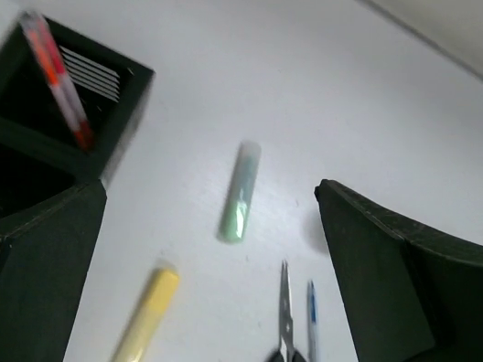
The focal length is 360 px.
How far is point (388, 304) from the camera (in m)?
0.088
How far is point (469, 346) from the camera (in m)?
0.063
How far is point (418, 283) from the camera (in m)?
0.074
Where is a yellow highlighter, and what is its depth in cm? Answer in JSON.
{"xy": [160, 291], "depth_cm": 36.2}
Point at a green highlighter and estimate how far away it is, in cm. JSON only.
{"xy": [233, 225], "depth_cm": 39.9}
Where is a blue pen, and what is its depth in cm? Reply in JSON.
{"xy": [312, 321], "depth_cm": 41.6}
